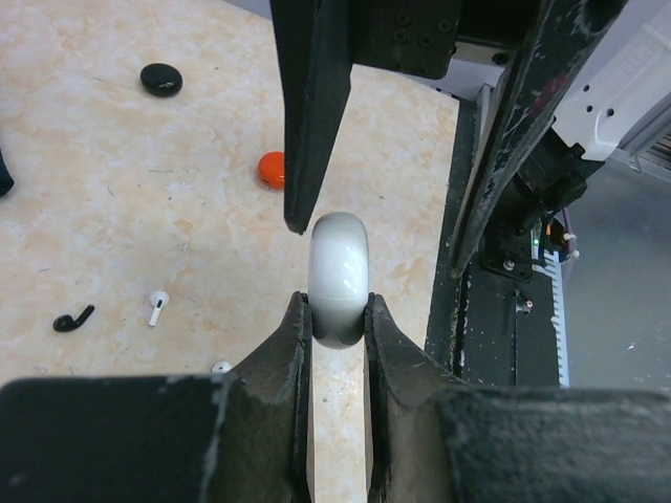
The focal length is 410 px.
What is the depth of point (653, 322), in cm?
52.8
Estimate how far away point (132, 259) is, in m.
0.388
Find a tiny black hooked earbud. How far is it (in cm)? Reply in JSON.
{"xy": [64, 324], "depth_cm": 33.3}
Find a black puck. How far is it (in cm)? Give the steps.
Position in the image: (161, 79)
Edge pixels: (141, 80), (182, 80)
Size in pixels = 182 - 141 = 41 px
Real size: about 4.9 cm
Depth = focal length * real size / size in pixels = 410 * 4.9 / 41 = 49.0 cm
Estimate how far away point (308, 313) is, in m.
0.127
